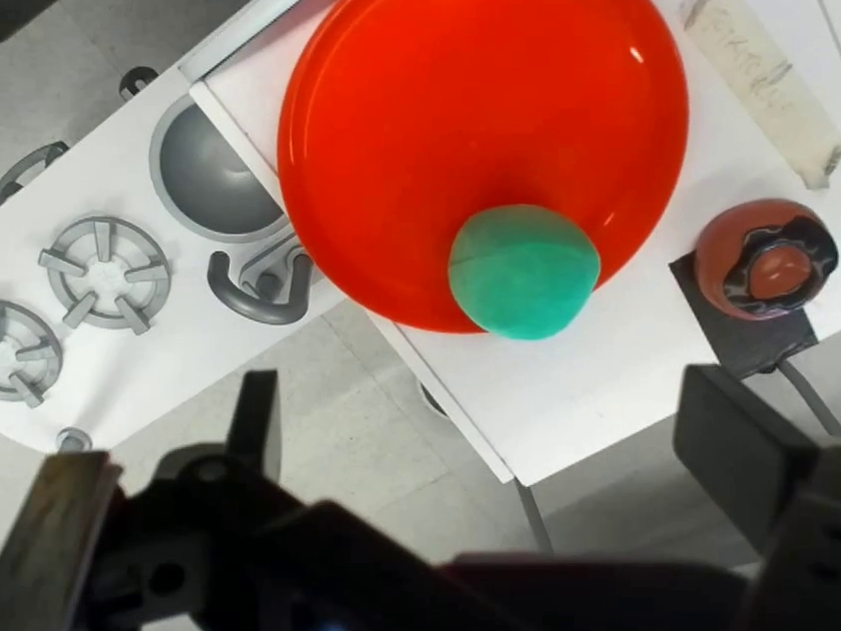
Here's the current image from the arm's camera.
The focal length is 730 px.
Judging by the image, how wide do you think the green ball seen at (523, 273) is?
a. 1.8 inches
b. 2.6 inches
b

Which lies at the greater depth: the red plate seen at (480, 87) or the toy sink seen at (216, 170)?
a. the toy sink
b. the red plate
a

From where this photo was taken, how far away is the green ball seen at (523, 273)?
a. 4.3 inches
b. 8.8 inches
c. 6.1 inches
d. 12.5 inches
d

